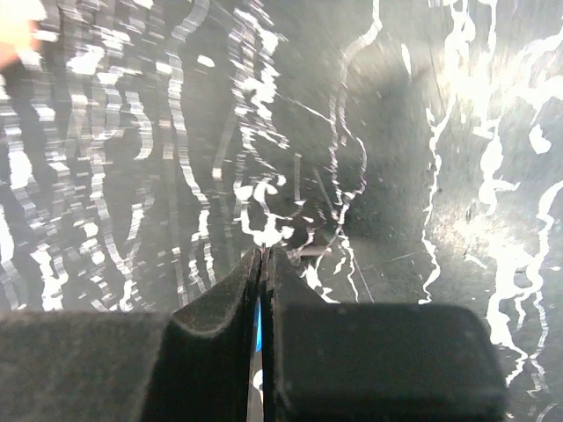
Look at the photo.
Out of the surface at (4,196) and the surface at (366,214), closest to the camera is the surface at (366,214).
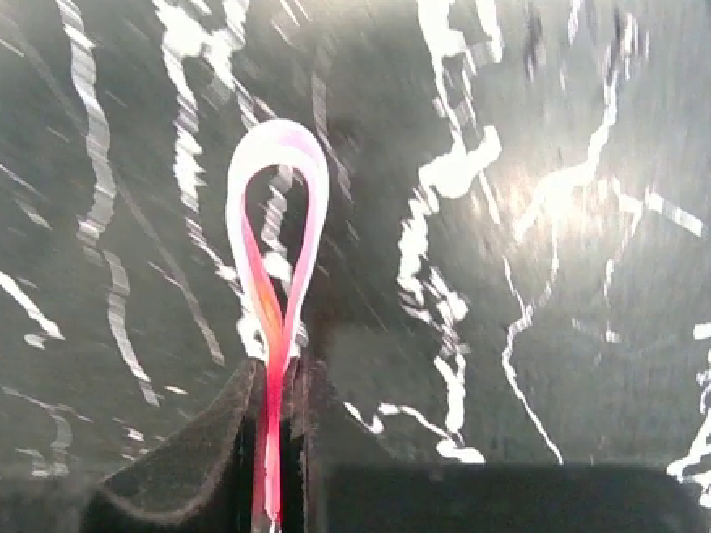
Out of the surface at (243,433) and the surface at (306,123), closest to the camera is the surface at (243,433).
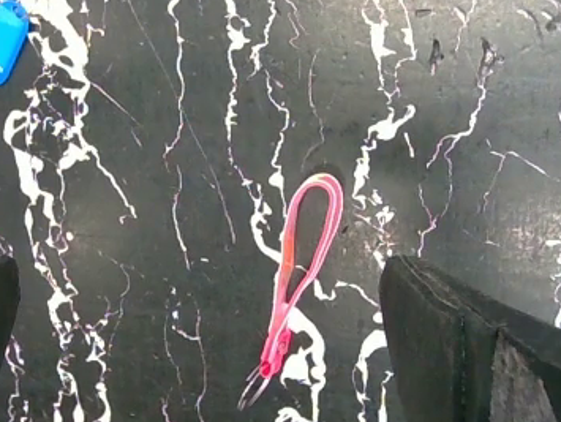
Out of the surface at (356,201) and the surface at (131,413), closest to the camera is the surface at (356,201).
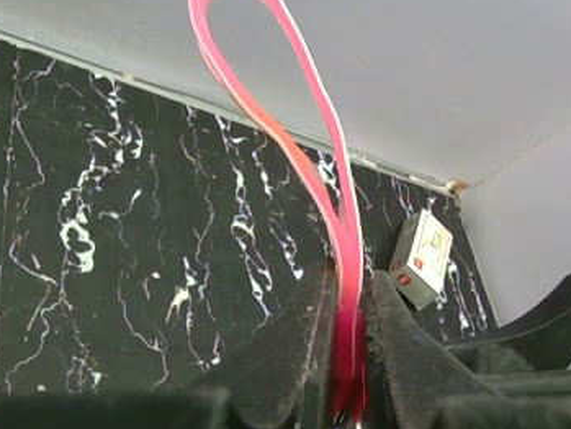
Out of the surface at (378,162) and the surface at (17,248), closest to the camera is the surface at (17,248).
